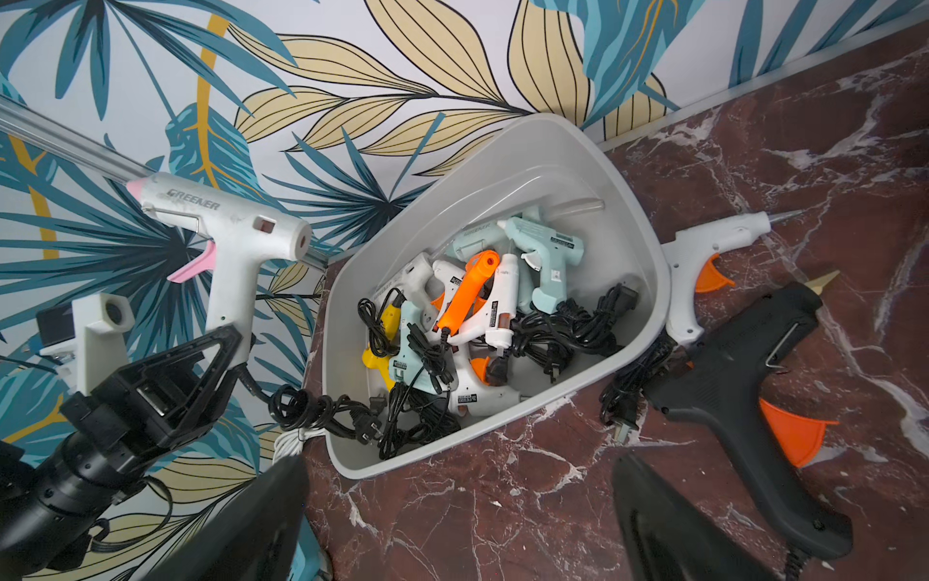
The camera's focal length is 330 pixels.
- The gripper needs to line up with the black glue gun near (711, 396); what side-to-side move does that take? Reply in plain English.
- Estimate: 0.210m right.
- Is the large white glue gun near (253, 235) left or right of the gripper, and by how much? Reply in plain English.
- Something like 0.188m left.
- Work out how far left or right the pink trigger near (204, 263) is from the claw. Reply in plain English.
- About 0.247m left.
- depth from camera for the pink trigger near (204, 263)
Reply in plain English.
- Estimated at 0.317m.
- Should the end effector go left or right so it's aligned with the orange trigger near (711, 281)? Reply in plain English.
- Right for the orange trigger near (711, 281).
- how far do the fingers have to go forward to get to the black glue gun near (711, 396)
Reply in plain English.
- The black glue gun near (711, 396): 0.143m.
